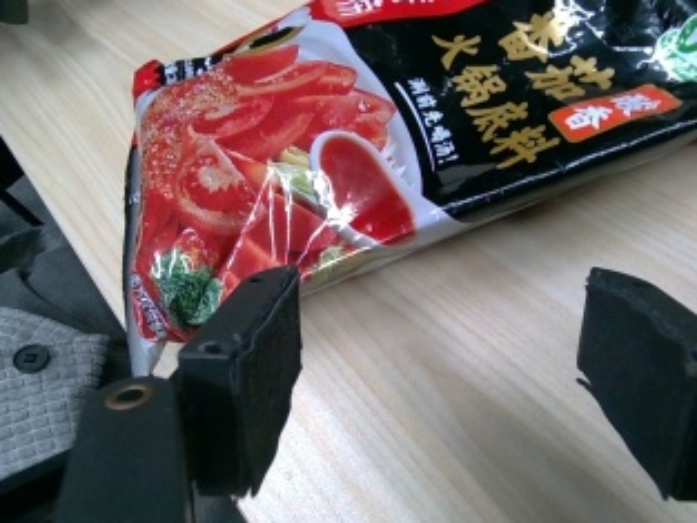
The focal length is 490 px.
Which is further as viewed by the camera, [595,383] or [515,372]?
[515,372]

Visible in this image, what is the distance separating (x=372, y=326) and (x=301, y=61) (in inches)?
3.96

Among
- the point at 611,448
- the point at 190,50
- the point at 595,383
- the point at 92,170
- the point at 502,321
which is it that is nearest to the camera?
the point at 595,383

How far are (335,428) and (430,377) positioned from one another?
0.106 feet

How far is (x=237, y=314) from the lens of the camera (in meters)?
0.08

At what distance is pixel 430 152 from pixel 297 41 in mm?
75

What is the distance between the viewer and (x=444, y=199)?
0.15 meters

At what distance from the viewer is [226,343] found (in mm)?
70

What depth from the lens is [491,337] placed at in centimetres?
14.0

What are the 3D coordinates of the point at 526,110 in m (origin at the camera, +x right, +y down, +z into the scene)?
(0.059, -0.050, 0.156)

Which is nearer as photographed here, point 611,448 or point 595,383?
point 595,383

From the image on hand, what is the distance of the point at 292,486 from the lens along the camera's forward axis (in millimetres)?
141

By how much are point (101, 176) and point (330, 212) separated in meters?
0.15

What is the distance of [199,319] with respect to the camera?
0.15 meters

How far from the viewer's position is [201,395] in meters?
0.07

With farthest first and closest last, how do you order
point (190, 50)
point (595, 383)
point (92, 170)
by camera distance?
point (190, 50), point (92, 170), point (595, 383)

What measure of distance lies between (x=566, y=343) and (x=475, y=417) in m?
0.03

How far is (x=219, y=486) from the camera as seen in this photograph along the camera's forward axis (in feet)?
0.23

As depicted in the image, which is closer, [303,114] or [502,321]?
[502,321]

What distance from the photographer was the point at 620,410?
0.268 ft

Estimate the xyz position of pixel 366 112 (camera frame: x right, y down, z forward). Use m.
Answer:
(0.006, -0.050, 0.164)

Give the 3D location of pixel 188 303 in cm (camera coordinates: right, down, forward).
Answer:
(-4.7, 1.3, 14.8)

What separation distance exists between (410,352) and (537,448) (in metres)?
0.04
